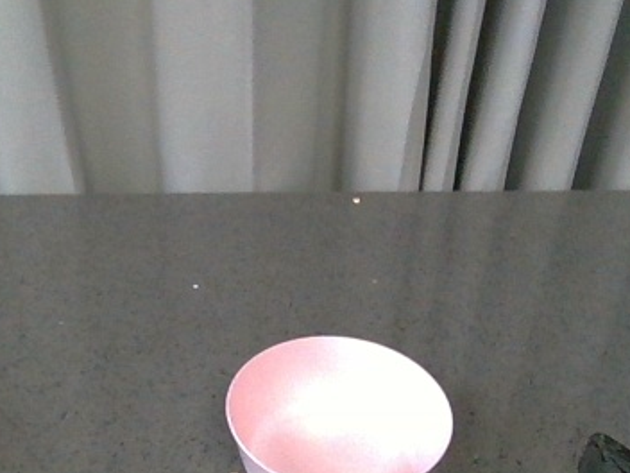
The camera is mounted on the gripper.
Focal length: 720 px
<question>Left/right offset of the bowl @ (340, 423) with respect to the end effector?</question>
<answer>I'd say 62 millimeters right.</answer>
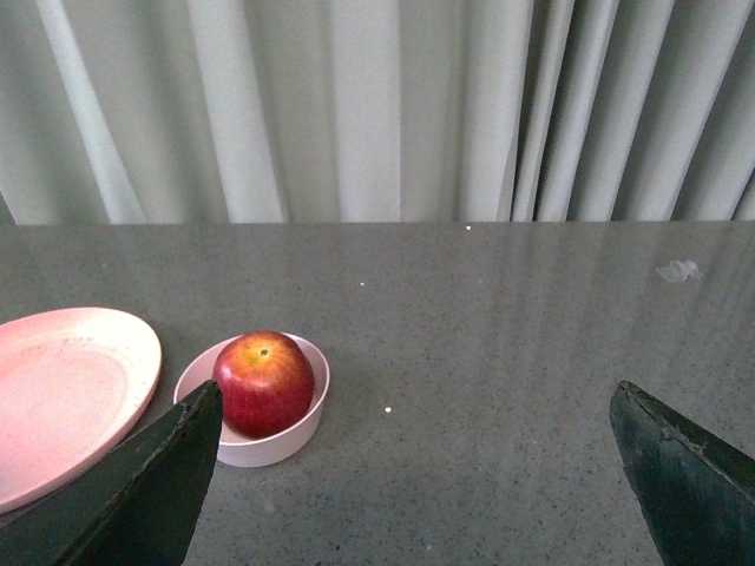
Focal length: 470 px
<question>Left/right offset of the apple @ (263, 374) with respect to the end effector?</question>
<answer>I'd say 91 millimeters left.</answer>
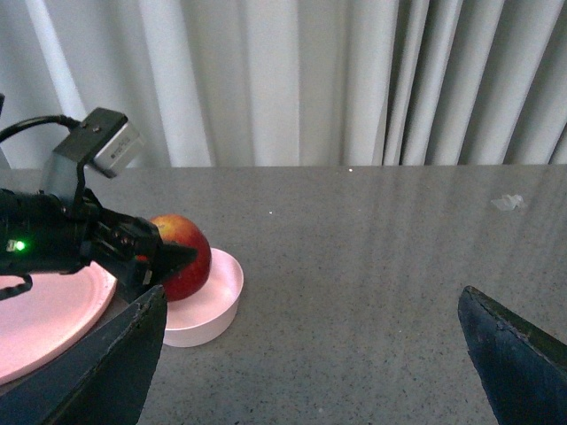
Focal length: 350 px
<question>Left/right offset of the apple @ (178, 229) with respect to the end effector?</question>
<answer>I'd say 113 millimeters left.</answer>
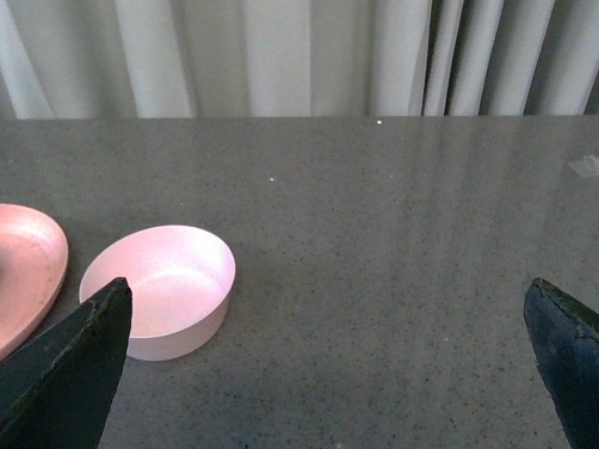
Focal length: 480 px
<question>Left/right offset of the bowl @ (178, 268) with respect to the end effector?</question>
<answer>I'd say 110 millimeters left.</answer>
